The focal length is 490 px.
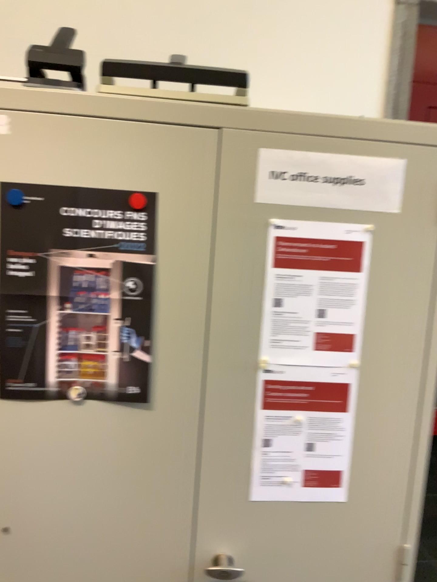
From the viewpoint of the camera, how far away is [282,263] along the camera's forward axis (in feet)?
3.21

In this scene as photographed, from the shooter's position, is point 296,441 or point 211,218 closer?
point 211,218

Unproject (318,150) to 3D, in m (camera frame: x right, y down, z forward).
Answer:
(0.20, -0.27, 0.97)

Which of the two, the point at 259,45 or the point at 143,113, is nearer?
the point at 143,113

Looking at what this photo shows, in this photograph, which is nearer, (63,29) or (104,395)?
(104,395)

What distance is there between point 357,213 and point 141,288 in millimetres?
459

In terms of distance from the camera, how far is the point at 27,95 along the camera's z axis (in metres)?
0.93

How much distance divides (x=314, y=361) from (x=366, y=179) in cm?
38

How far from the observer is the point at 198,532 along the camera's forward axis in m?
1.03

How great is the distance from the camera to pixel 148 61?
138 centimetres

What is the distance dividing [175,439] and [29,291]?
416 mm

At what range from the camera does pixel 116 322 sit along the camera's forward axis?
96cm

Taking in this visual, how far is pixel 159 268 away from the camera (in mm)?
962

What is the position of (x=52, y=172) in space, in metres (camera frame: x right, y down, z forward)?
(-0.31, -0.21, 0.93)

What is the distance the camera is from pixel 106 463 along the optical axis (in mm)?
999

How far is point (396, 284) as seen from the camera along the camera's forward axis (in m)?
1.01

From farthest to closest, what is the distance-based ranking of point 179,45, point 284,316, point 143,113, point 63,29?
point 179,45 → point 63,29 → point 284,316 → point 143,113

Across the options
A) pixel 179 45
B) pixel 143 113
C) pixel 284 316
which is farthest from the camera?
pixel 179 45

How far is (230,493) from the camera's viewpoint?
1030 mm

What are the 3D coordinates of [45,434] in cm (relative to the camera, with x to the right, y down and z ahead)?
(-35, 30, 98)

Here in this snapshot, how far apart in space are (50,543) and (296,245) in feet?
2.60

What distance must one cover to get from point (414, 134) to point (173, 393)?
2.35 ft

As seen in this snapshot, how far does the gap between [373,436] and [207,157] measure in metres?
0.68
